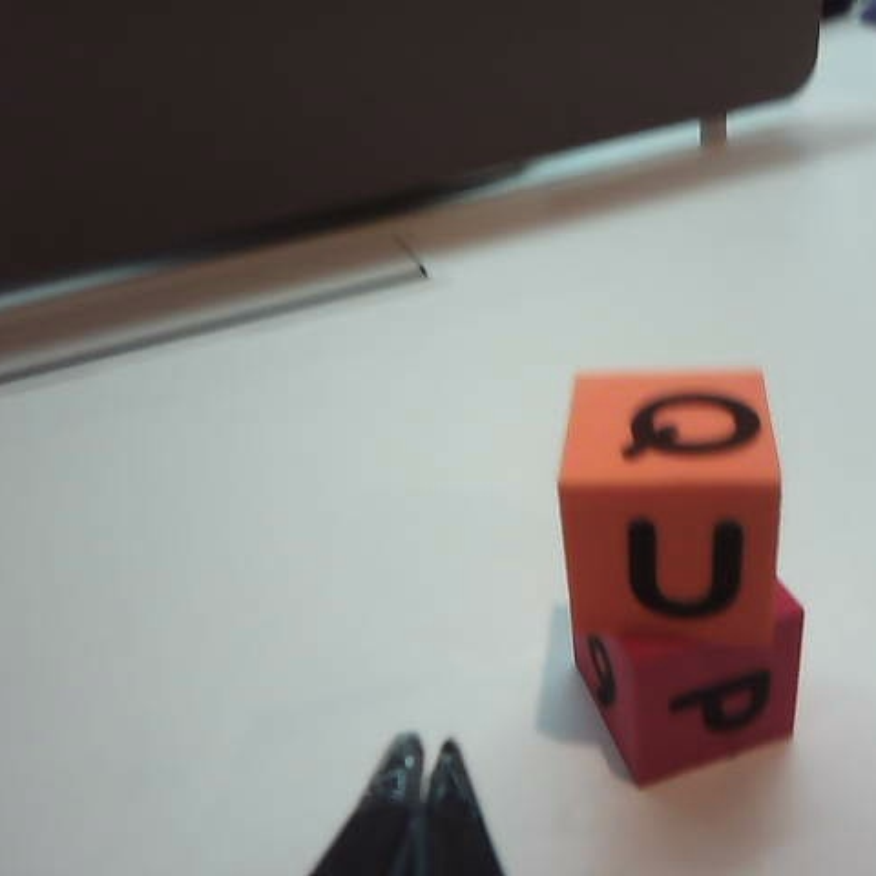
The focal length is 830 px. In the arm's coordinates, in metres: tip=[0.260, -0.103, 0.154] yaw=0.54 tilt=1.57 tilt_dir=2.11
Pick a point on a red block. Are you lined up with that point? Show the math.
Red block: at (698, 694)
Going straight down, the gripper lands: below the image
Offset right in the image ~ 0.047 m
Offset up in the image ~ 0.102 m
Image right, in the arm's axes = (cos(yaw), sin(yaw)) = (cos(0.54), sin(0.54)) = (0.858, 0.514)
Image up, in the arm's axes = (-sin(yaw), cos(yaw)) = (-0.514, 0.858)
Move = offset right * image right + offset up * image up = 0.047 * (0.858, 0.514) + 0.102 * (-0.514, 0.858) = (-0.012, 0.112) m
Goal = tip + move = (0.260, -0.103) + (-0.012, 0.112) = (0.248, 0.009) m
Distance to move = sqrt((-0.012)**2 + 0.112**2) = 0.113 m
Lined up (within 0.02 m)? 0.113 >= 0.02, so no
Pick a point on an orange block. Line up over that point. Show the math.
Orange block: at (670, 502)
Going straight down, the gripper lands: below the image
Offset right in the image ~ 0.043 m
Offset up in the image ~ 0.101 m
Image right, in the arm's axes = (cos(yaw), sin(yaw)) = (cos(0.54), sin(0.54)) = (0.858, 0.514)
Image up, in the arm's axes = (-sin(yaw), cos(yaw)) = (-0.514, 0.858)
Move = offset right * image right + offset up * image up = 0.043 * (0.858, 0.514) + 0.101 * (-0.514, 0.858) = (-0.015, 0.109) m
Goal = tip + move = (0.260, -0.103) + (-0.015, 0.109) = (0.245, 0.006) m
Distance to move = sqrt((-0.015)**2 + 0.109**2) = 0.110 m
Lined up before moving (within 0.02 m)? 0.110 >= 0.02, so no
